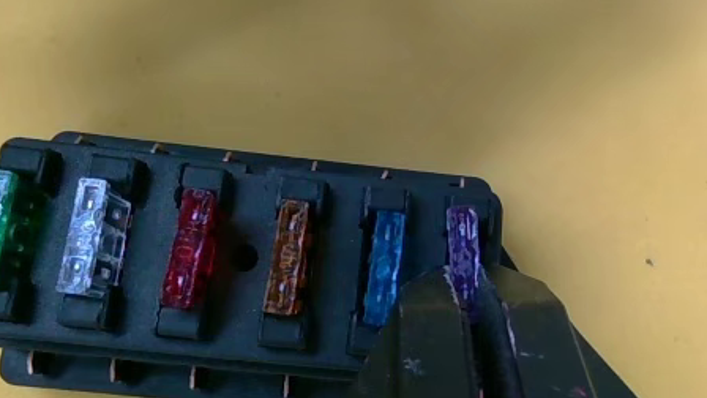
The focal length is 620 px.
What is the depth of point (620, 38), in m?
0.165
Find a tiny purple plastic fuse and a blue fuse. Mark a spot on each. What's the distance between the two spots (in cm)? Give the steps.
Tiny purple plastic fuse: pixel (463, 218), depth ~ 10.9 cm
Blue fuse: pixel (389, 226), depth ~ 11.7 cm
Offset in the image plane ~ 1.3 cm
Depth offset = 11.7 - 10.9 = 0.8 cm
Distance = sqrt(offset in the image plane**2 + depth offset**2) = sqrt(1.3**2 + 0.8**2) = 1.5 cm
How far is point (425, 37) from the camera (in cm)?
16.0
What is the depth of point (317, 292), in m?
0.117
